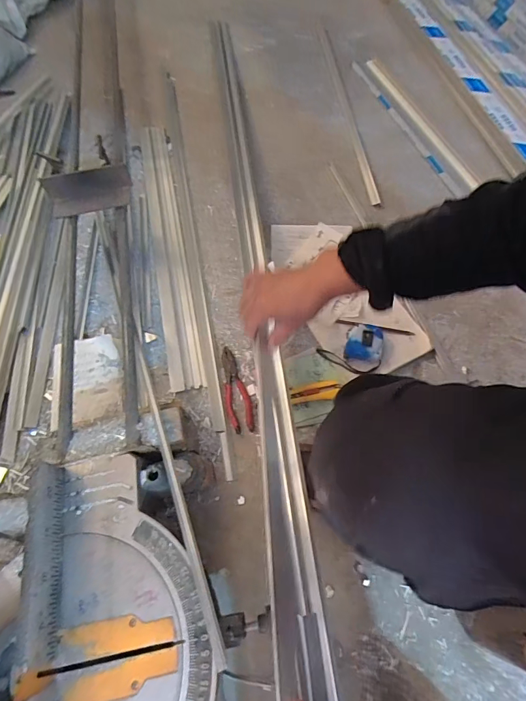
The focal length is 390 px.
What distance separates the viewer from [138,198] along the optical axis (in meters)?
1.005

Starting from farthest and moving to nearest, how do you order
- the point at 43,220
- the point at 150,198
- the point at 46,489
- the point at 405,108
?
the point at 405,108 → the point at 150,198 → the point at 43,220 → the point at 46,489

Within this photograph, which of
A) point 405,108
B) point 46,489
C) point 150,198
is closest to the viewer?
point 46,489

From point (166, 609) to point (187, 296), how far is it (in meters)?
0.583

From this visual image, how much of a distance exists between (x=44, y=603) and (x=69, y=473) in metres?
0.162

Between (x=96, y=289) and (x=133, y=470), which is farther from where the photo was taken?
(x=96, y=289)

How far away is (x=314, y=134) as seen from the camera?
106.7 centimetres

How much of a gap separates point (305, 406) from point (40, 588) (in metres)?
0.462

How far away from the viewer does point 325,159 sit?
101.3 cm

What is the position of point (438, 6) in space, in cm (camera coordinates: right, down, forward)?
(60.3, -118.4, 134.6)

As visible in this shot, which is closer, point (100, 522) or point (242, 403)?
point (100, 522)

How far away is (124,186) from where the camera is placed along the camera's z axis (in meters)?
0.833

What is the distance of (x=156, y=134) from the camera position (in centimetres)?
109.8

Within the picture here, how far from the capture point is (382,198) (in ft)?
3.166

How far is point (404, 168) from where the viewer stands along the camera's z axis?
100.4 cm

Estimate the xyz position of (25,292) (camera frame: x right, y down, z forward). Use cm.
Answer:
(-50.9, -12.4, 84.1)

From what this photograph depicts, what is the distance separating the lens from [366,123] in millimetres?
1092

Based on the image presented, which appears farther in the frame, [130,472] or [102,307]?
[102,307]

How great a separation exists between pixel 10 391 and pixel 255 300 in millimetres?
580

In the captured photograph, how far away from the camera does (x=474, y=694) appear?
53.5 centimetres

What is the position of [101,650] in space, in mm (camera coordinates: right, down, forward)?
(-195, 362, 473)

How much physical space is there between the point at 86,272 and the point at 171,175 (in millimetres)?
341

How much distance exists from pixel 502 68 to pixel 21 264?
1.365m
